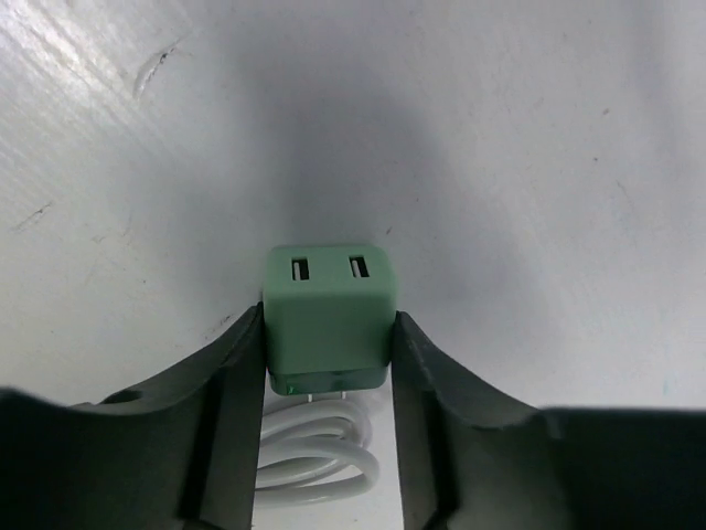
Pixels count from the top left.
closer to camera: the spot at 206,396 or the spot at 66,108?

spot at 206,396

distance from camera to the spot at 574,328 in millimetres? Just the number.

191

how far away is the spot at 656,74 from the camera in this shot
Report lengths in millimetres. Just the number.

126

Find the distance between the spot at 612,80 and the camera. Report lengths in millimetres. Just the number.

125

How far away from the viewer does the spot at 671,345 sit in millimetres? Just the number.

214

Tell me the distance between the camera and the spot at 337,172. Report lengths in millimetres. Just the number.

127

